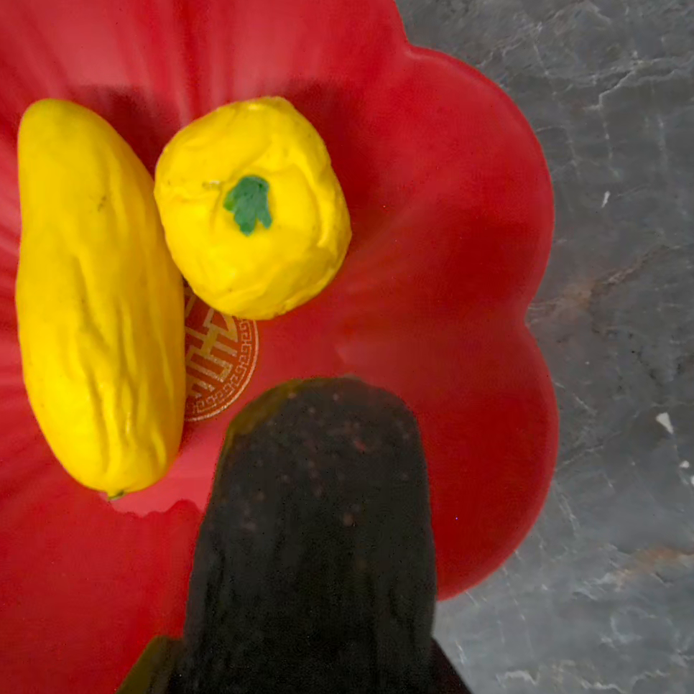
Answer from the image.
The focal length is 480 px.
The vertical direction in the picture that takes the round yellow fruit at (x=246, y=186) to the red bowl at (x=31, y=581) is down.
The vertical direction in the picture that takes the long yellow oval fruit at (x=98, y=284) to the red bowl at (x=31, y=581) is down.
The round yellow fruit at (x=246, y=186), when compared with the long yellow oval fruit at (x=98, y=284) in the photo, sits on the right.
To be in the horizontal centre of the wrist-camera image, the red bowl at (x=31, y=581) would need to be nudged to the right.
